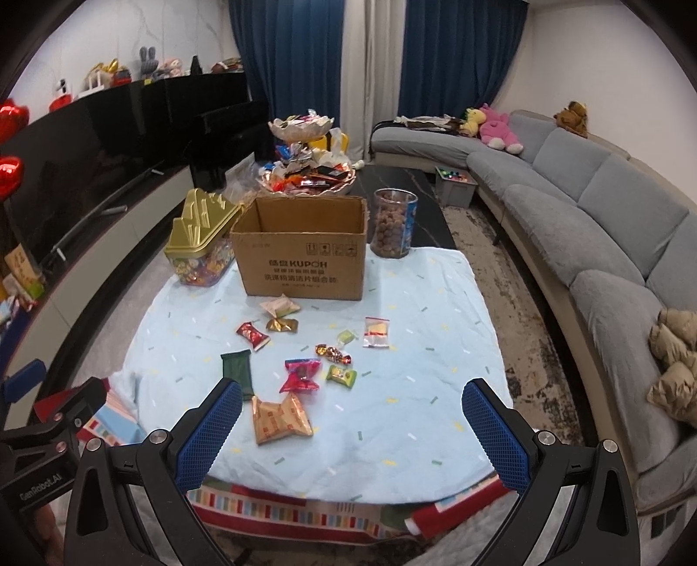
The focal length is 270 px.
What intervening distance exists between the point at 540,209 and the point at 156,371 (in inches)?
54.98

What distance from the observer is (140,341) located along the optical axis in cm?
41.9

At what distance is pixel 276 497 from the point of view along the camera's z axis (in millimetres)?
354

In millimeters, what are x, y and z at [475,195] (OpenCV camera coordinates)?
(936, -795, 1786)

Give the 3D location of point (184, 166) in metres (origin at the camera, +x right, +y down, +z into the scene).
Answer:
(-1.176, -0.937, 1.442)

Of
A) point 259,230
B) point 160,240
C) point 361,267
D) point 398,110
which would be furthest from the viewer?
point 398,110

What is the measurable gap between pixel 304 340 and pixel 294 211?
272mm

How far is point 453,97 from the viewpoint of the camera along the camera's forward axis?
2.009m

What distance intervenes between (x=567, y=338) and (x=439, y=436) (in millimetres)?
796

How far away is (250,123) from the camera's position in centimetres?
193.0

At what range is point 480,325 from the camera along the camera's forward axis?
0.468 metres

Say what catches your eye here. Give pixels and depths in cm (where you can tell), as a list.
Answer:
- orange packet (281, 418): 31.4 cm
- green bar (238, 370): 39.2 cm
- pink packet (301, 375): 36.4 cm
- grey sofa (588, 227)
- open cardboard box (305, 248): 42.9 cm

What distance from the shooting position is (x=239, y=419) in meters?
0.339

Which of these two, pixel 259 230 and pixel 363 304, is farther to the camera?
pixel 259 230

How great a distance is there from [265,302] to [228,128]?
1.929 meters

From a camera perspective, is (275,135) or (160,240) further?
(160,240)

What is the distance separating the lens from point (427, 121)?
184.2cm

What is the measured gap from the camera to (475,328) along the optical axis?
18.31 inches
